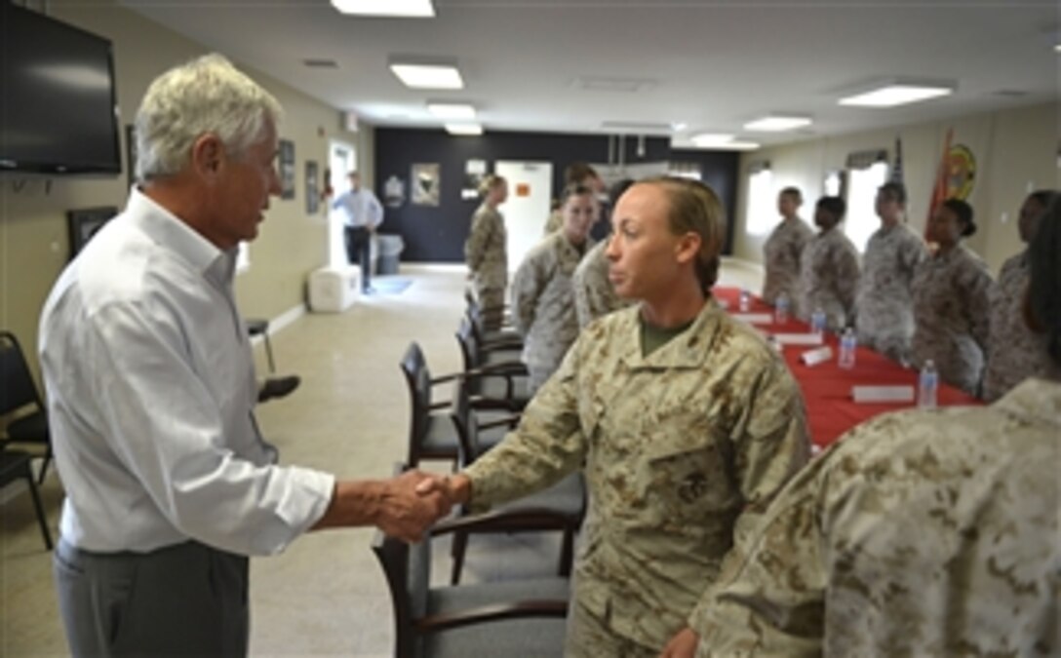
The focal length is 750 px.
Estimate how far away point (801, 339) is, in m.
4.105
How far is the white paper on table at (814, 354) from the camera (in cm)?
358.8
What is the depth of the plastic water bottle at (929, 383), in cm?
284.4
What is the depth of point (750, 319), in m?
4.824
